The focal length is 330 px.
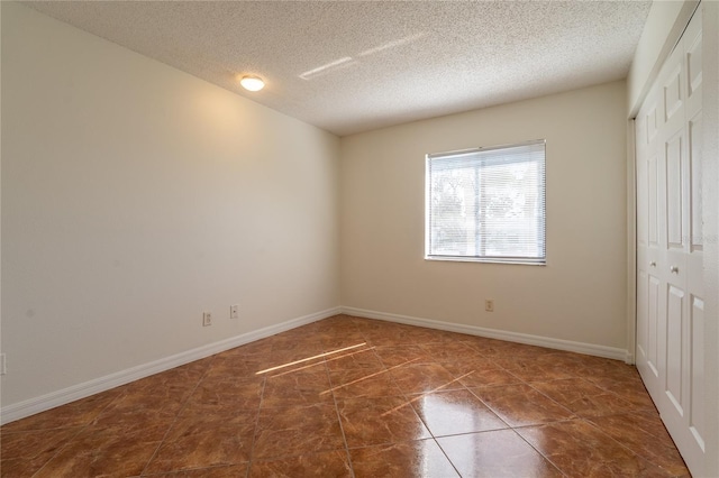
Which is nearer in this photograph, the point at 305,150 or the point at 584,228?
the point at 584,228

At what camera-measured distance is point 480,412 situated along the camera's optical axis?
6.92 ft

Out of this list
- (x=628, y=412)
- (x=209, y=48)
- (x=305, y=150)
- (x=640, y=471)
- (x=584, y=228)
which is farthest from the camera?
(x=305, y=150)

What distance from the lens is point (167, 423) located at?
2.00m

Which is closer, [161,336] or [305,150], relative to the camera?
[161,336]

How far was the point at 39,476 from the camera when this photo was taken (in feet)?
5.10

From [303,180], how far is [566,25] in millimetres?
2997

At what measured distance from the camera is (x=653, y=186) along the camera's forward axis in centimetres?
224

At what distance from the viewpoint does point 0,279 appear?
2.00 metres

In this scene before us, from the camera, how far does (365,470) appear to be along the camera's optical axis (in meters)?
1.59

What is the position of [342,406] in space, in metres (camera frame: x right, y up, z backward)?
(-0.11, -1.10, -2.19)

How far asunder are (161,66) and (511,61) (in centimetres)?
292

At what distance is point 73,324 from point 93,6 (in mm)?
2107

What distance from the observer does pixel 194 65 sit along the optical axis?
112 inches

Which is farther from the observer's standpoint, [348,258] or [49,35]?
[348,258]

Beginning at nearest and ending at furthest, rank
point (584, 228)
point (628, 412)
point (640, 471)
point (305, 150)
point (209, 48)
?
point (640, 471) < point (628, 412) < point (209, 48) < point (584, 228) < point (305, 150)

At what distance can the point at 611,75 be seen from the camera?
2975mm

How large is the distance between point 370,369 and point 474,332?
5.08 feet

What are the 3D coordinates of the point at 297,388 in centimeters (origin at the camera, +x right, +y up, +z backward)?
(-46, -110, -246)

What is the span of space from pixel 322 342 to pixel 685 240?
116 inches

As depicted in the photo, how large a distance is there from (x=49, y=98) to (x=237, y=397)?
93.3 inches

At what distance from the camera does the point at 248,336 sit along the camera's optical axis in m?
3.52

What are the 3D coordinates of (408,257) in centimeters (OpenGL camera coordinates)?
(63, -24, -428)
